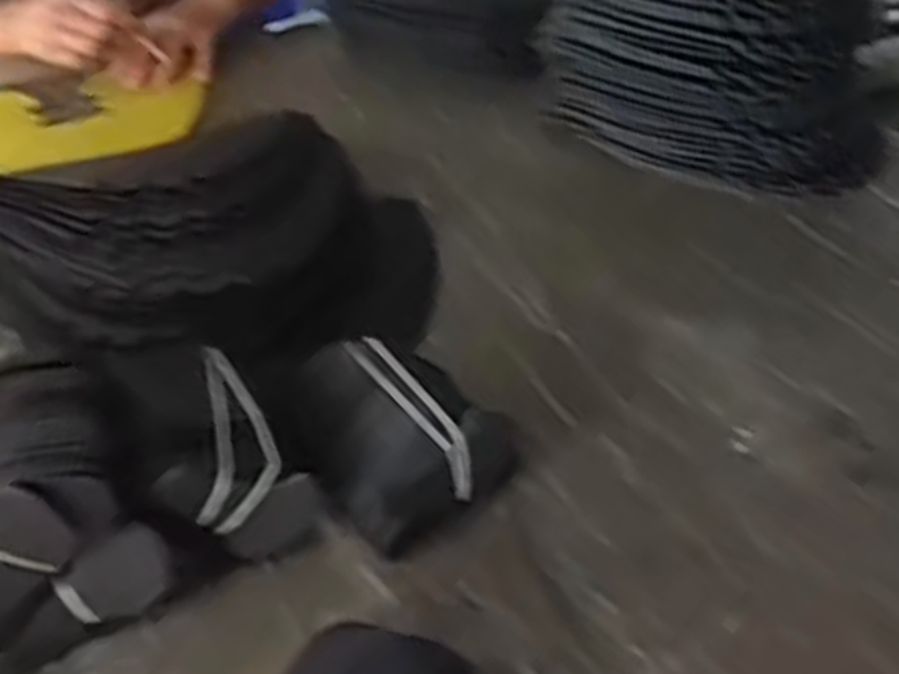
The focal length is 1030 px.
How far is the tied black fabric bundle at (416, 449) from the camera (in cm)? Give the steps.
Opposite edges: (331, 346), (458, 521)
True span ≈ 12.4 cm
Span in pixels = √((458 − 331)² + (521 − 346)²) = 216 px
Depth = focal length × true span / span in pixels = 1030 × 12.4 / 216 = 59.1 cm
